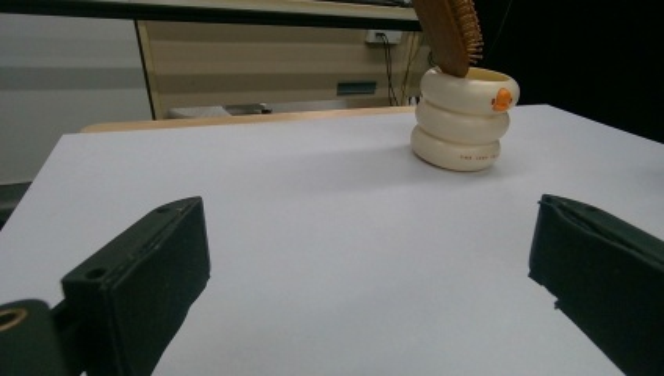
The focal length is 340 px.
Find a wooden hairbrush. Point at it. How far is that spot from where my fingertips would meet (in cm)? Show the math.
Where the fingertips would meet: pixel (361, 210), depth: about 11.4 cm
Wooden hairbrush: pixel (448, 16), depth: about 30.1 cm
Forward = object depth - fingertip depth = 30.1 - 11.4 = 18.7 cm
Right of the fingertips: about 9.4 cm
Down from the fingertips: about -16.0 cm
Total distance = sqrt(forward^2 + right^2 + down^2) = sqrt(18.7^2 + 9.4^2 + (-16.0)^2) = 26.3 cm
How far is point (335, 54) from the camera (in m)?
1.55
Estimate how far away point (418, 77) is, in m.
1.77
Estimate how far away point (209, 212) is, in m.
0.28
